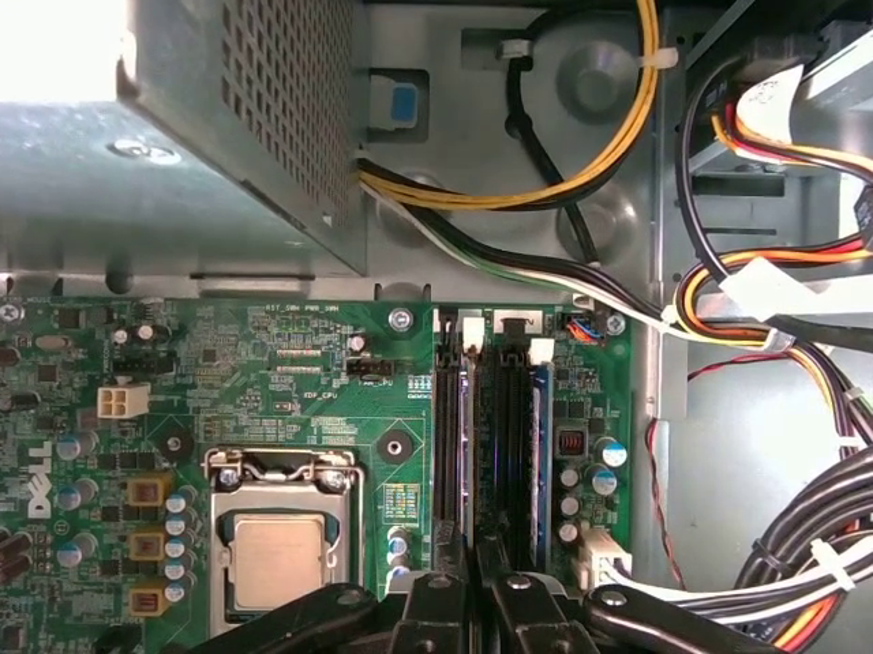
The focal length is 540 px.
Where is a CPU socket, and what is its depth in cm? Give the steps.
Position in the image: (287, 534)
Opposite edges: (210, 542), (363, 537)
Size in pixels = √((363 − 210)² + (542 − 537)²) = 153 px
Physical size ≈ 5.0 cm
Distance from the camera = focal length × physical size ÷ size in pixels = 540 × 5.0 ÷ 153 = 17.6 cm
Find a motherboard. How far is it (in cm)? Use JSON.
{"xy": [213, 459], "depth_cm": 18.0}
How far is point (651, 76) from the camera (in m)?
0.136
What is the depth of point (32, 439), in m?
0.183
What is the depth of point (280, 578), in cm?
17.8
